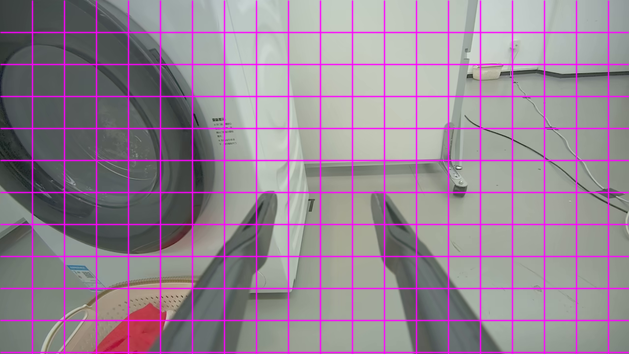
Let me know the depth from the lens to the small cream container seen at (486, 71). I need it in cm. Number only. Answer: 246.6
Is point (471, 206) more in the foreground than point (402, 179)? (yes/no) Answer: yes
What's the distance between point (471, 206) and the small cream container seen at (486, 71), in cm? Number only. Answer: 240.0
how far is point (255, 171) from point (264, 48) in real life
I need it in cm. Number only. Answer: 25.5
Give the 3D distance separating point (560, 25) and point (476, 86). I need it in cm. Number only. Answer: 108.5
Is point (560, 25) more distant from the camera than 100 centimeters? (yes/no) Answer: yes
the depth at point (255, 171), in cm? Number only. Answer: 40.5
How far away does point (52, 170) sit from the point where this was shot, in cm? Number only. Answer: 45.1
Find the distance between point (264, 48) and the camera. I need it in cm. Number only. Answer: 47.7
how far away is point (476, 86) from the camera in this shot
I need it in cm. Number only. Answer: 218.7
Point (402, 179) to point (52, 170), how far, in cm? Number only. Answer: 104.4
